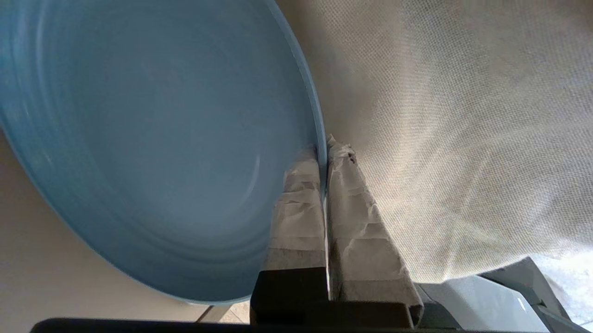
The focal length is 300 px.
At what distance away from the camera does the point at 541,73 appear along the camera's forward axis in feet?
0.262

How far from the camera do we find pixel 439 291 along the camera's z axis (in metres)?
0.396

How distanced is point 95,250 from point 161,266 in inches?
1.83

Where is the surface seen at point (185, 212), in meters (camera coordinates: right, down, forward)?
(-0.077, 0.030, 0.203)

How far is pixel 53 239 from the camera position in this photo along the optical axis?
8.15 inches

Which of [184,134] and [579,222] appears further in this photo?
[184,134]

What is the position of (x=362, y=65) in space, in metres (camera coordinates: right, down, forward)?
(0.022, -0.035, 0.101)

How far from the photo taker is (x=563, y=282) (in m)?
0.541

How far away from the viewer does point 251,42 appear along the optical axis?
0.414ft

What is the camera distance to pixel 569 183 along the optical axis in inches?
3.65

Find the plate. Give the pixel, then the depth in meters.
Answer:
(153, 139), 0.188 meters

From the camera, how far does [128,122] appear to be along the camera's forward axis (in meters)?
0.188

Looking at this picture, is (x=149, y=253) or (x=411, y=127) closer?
(x=411, y=127)

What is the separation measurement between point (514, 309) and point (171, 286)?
1.321 feet

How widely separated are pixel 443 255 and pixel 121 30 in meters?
0.189

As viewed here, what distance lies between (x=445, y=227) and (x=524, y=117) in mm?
48

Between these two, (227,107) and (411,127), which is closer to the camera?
(411,127)

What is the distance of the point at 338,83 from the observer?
110mm
